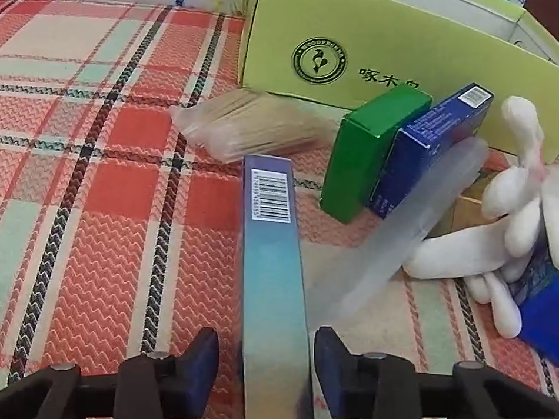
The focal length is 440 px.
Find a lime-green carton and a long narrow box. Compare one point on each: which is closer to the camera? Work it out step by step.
Lime-green carton: at (346, 22), depth ≈ 24.1 cm
Long narrow box: at (274, 338), depth ≈ 13.5 cm
Comparison: 13.5 < 24.1
Answer: long narrow box
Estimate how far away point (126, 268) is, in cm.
18.4
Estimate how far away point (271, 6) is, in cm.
23.5
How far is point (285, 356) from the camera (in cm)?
13.2
